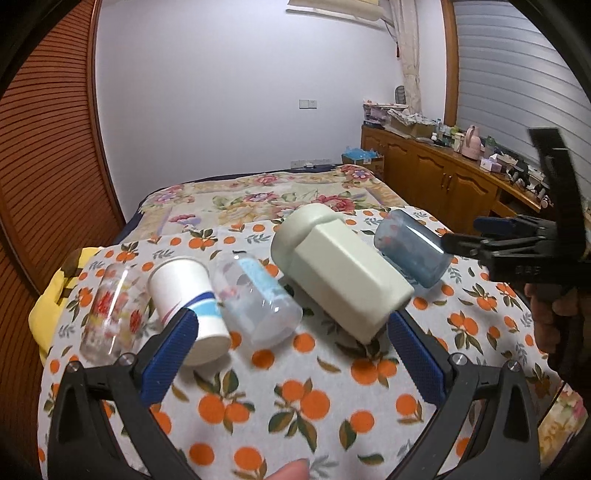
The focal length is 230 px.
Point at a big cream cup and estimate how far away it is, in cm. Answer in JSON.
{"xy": [343, 273], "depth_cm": 18.7}
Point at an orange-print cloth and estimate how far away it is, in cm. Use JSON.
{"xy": [303, 406], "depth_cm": 15.2}
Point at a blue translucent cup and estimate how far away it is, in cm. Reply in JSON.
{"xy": [413, 251], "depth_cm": 24.9}
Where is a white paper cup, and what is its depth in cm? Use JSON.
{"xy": [188, 295], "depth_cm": 17.5}
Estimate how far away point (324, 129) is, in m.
2.024
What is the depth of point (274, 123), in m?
1.881
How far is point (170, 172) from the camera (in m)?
1.856
